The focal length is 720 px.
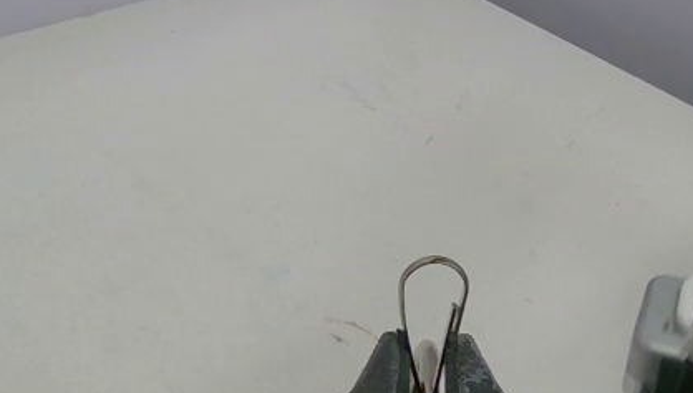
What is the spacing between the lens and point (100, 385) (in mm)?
431

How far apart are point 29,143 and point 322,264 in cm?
26.1

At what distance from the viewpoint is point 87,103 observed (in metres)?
0.652

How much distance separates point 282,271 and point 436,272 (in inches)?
4.34

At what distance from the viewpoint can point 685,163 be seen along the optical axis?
2.151 ft

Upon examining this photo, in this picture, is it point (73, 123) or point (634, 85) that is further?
point (634, 85)

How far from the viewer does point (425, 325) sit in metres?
0.480

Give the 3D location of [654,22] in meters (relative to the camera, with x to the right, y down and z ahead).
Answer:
(0.350, -0.199, 0.796)

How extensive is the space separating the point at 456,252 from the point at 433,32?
1.172ft

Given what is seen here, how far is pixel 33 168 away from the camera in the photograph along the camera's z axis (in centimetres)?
58.1

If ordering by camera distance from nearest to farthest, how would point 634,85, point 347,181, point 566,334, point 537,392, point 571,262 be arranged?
1. point 537,392
2. point 566,334
3. point 571,262
4. point 347,181
5. point 634,85

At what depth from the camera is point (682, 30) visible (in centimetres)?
77.5

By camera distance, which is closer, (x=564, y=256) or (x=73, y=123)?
(x=564, y=256)

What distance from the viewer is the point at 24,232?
1.730 feet

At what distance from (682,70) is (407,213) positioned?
432 mm

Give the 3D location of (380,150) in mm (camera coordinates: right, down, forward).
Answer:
(31, -40, 634)

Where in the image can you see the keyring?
(436, 287)

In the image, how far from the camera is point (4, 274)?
497mm
